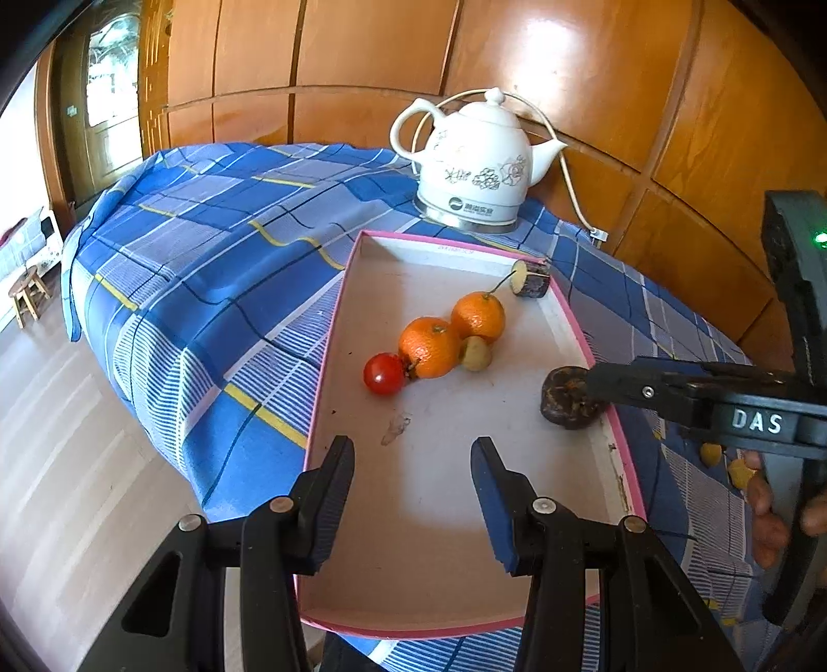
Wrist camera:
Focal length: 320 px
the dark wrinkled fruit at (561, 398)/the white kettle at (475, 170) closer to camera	dark wrinkled fruit
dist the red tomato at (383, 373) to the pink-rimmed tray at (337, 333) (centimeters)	5
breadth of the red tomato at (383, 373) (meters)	0.03
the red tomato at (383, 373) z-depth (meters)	0.18
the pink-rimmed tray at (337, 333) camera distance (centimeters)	20
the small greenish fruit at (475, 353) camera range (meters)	0.21
